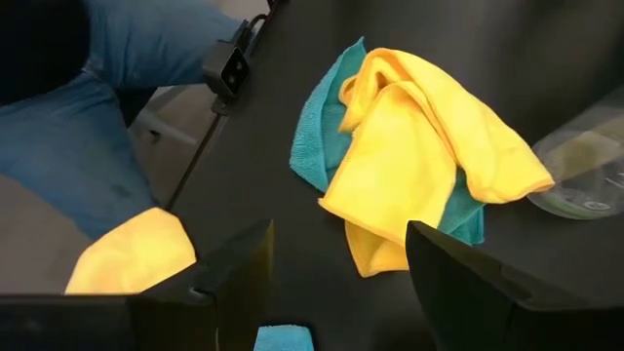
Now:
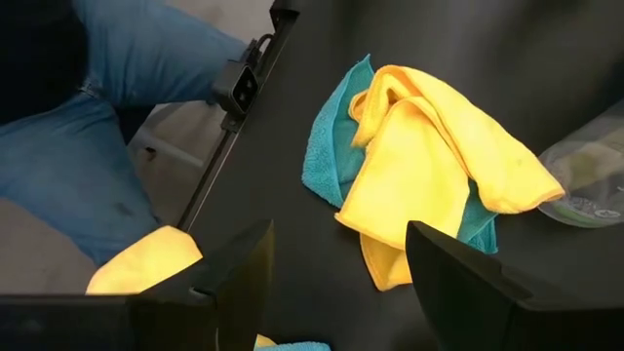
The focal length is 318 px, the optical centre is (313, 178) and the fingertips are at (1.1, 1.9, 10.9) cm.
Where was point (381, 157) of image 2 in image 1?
[367, 143]
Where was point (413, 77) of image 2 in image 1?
[404, 61]
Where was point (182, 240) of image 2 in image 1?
[170, 222]
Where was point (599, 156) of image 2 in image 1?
[595, 146]
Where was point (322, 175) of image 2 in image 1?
[309, 160]
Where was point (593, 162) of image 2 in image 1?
[588, 152]
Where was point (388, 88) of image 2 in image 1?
[377, 71]
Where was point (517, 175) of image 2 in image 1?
[507, 164]
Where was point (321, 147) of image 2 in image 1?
[308, 132]
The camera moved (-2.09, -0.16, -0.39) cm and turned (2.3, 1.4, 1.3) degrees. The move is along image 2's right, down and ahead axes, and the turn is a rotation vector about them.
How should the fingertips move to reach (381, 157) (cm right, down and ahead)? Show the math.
Same point in image 1: (367, 143)
Lens distortion: small
Corrected for the turn = (367, 143) rotated by (-2.3, -1.4, -1.3) degrees = (358, 155)
Disparity in x = 358 - 381 = -23 px
Pixels from centre = 358 - 313 = 45 px
Depth = (focal length * move right - pixels from centre * move ahead) / disparity = (318 * (-2.09) - 45 * (-0.39)) / (-23) = (-664.62 - (-17.55)) / (-23) = -647.07 / (-23) = 28.1 cm
Right of the camera = (x - centre x) * depth / focal length = (381 - 313) * 28.1 / 318 = 6.0 cm
Down from the camera = (y - centre y) * depth / focal length = (157 - 178) * 28.1 / 318 = -1.9 cm
From the fingertips = (right, down, depth) - fingertips = (6.0, -1.9, 28.1) - (1.1, 1.9, 10.9) = (4.9, -3.8, 17.2) cm
If I closed now, would that point be between the fingertips? no
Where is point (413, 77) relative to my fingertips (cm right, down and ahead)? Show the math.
Same point in image 1: (404, 61)
Lens distortion: small
Corrected for the turn = (404, 61) rotated by (-2.3, -1.4, -1.3) degrees = (392, 74)
Disparity in x = 392 - 413 = -21 px
Pixels from centre = 392 - 313 = 79 px
Depth = (focal length * move right - pixels from centre * move ahead) / disparity = (318 * (-2.09) - 79 * (-0.39)) / (-21) = (-664.62 - (-30.81)) / (-21) = -633.81 / (-21) = 30.2 cm
Right of the camera = (x - centre x) * depth / focal length = (413 - 313) * 30.2 / 318 = 9.5 cm
Down from the camera = (y - centre y) * depth / focal length = (77 - 178) * 30.2 / 318 = -9.6 cm
From the fingertips = (right, down, depth) - fingertips = (9.5, -9.6, 30.2) - (1.1, 1.9, 10.9) = (8.4, -11.5, 19.3) cm
If I closed now, would that point be between the fingertips? no
